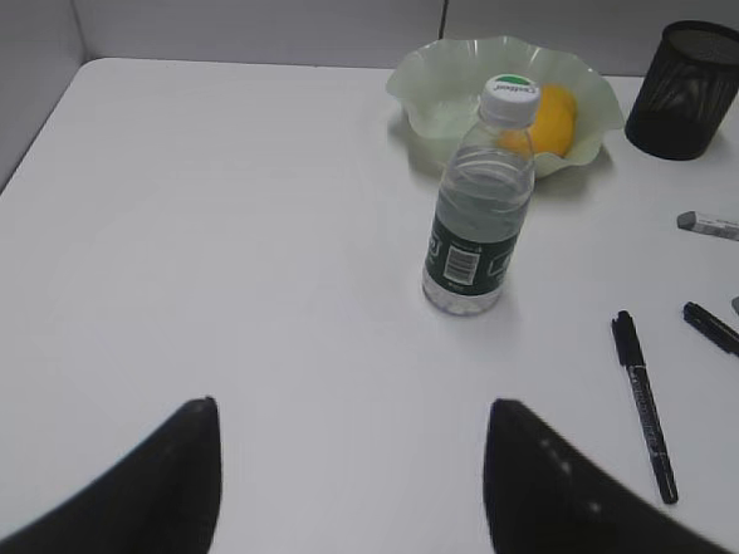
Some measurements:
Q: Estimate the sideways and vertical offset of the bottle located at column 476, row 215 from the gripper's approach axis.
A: right by 0.084 m; down by 0.029 m
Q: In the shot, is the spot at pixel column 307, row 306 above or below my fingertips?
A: above
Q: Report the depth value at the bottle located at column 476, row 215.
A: roughly 0.389 m
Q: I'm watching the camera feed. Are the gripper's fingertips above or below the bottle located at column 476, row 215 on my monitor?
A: below
